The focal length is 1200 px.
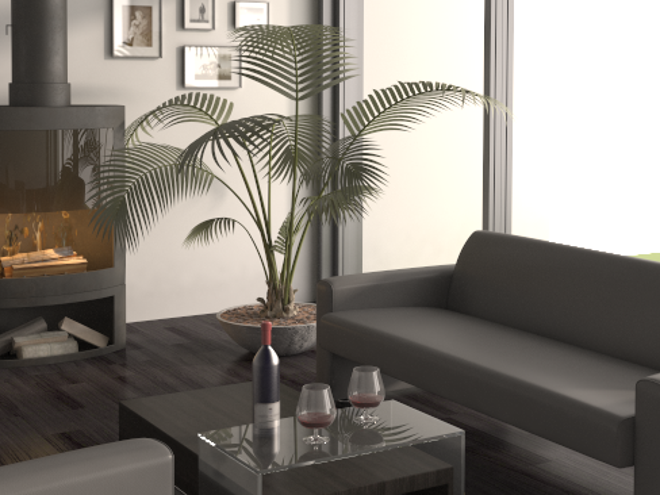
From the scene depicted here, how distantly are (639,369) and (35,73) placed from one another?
325 cm

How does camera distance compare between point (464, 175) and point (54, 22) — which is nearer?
point (54, 22)

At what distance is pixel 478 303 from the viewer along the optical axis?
202 inches

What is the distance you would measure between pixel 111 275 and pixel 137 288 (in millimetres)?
776

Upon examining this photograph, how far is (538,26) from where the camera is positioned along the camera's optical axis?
8071 mm

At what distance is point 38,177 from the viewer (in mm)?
5801

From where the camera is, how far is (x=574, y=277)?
4668 mm

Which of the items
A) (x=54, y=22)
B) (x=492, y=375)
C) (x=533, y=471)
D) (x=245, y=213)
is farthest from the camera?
(x=245, y=213)

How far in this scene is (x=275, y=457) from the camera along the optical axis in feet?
11.1

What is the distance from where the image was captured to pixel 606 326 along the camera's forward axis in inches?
175

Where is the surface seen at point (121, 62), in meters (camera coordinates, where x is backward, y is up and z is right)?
(-6.67, 1.02, -1.16)

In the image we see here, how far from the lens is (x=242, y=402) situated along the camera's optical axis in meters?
4.32

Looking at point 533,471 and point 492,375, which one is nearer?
point 492,375

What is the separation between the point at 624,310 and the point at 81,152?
9.26 ft

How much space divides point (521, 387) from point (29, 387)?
8.39 feet

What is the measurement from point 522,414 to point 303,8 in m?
3.92

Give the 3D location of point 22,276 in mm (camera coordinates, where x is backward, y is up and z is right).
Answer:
(-5962, -133, -1483)

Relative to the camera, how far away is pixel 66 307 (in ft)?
20.8

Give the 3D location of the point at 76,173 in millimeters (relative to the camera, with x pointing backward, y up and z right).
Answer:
(-5894, 362, -1224)

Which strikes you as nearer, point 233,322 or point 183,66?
point 233,322

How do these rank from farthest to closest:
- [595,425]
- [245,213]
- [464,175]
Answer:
[464,175]
[245,213]
[595,425]

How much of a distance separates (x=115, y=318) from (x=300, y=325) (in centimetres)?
98

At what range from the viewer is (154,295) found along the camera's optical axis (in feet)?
22.8
